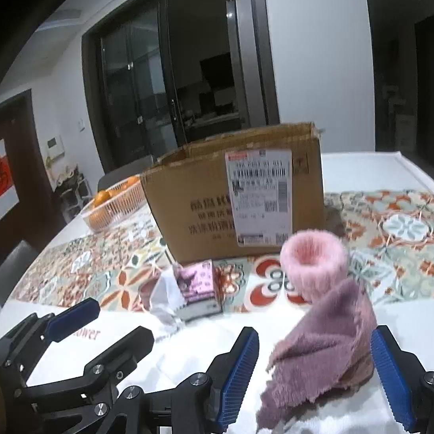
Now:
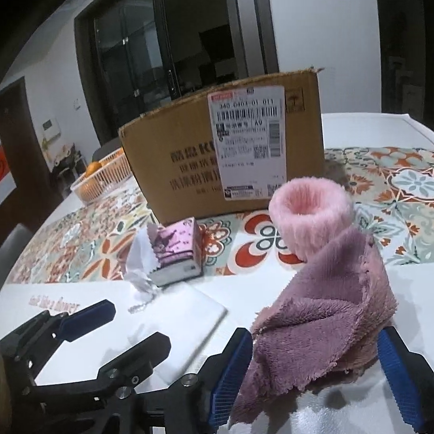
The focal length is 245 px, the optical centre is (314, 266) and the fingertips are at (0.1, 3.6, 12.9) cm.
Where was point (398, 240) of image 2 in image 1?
[387, 282]
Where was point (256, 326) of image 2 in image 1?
[277, 355]
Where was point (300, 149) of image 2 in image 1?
[304, 205]
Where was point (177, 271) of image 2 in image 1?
[201, 309]
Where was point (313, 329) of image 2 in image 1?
[320, 356]
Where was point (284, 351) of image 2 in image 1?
[298, 373]
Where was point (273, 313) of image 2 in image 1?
[290, 345]
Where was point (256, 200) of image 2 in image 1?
[265, 246]
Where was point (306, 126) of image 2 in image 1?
[309, 186]
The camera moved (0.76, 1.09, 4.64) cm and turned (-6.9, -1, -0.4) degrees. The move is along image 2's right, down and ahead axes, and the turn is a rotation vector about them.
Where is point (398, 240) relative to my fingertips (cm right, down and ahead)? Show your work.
In image 1: (387, 282)
Lens distortion: too large to triangulate
Estimated depth ≈ 22.4 cm
Right of the camera ≈ 8.1 cm
Down from the camera ≈ -2.5 cm
From the fingertips = (right, down, depth) − fingertips = (8.1, -2.5, 22.4) − (0.1, 3.6, 12.9) = (8.0, -6.1, 9.5) cm
Is that point where the fingertips would close? no
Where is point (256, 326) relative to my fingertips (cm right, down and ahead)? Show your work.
In image 1: (277, 355)
Lens distortion: small
With the camera's turn undone = (277, 355) rotated by (6.9, 1, 0.4) degrees = (282, 322)
Disparity in x = 282 − 256 = 26 px
Pixels from centre = 282 − 314 = -32 px
Depth = (focal length × move right − pixels from centre × move ahead) ÷ disparity = (245 × 0.76 − (-32) × 4.64) ÷ 26 = (186.2 − (-148.48)) ÷ 26 = 334.68 ÷ 26 = 12.9 cm
Right of the camera = (x − centre x) × depth ÷ focal length = (256 − 314) × 12.9 ÷ 245 = -3.1 cm
Down from the camera = (y − centre y) × depth ÷ focal length = (326 − 266) × 12.9 ÷ 245 = 3.2 cm
From the fingertips = (right, down, depth) − fingertips = (-3.1, 3.2, 12.9) − (0.1, 3.6, 12.9) = (-3.2, -0.4, 0.0) cm
Is that point where the fingertips would close? maybe
